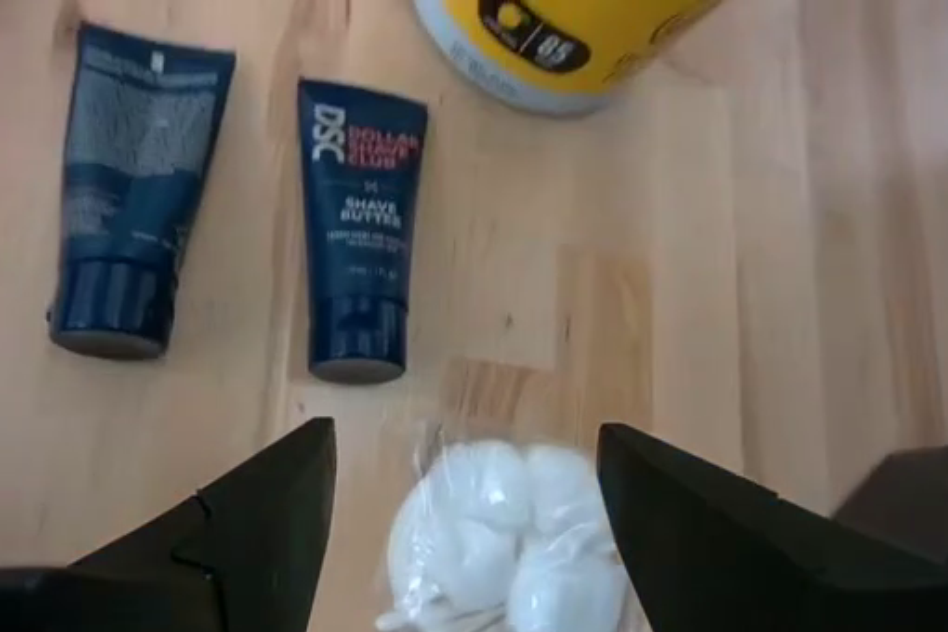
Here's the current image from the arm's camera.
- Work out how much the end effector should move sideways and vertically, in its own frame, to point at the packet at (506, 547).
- 1.7 centimetres right / 6.2 centimetres down.
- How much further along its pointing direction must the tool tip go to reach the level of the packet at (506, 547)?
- About 4.9 centimetres.
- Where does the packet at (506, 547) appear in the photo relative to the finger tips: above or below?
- Below.
